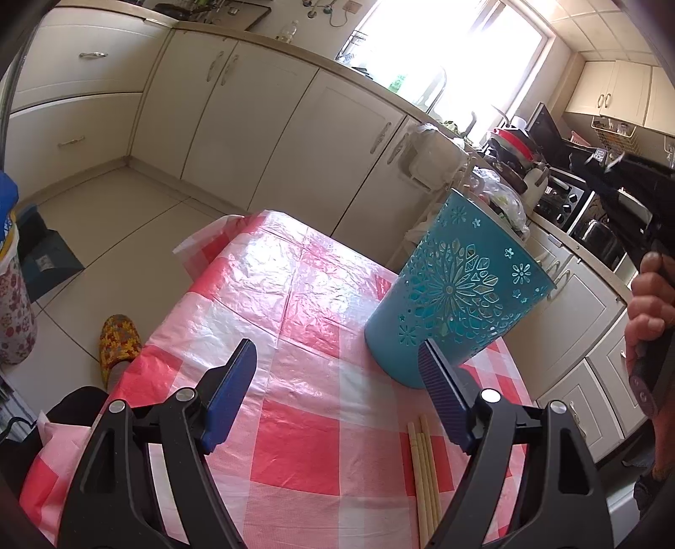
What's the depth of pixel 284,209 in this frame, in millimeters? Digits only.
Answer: 1047
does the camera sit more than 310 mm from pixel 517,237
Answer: Yes.
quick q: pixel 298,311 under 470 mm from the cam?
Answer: Yes.
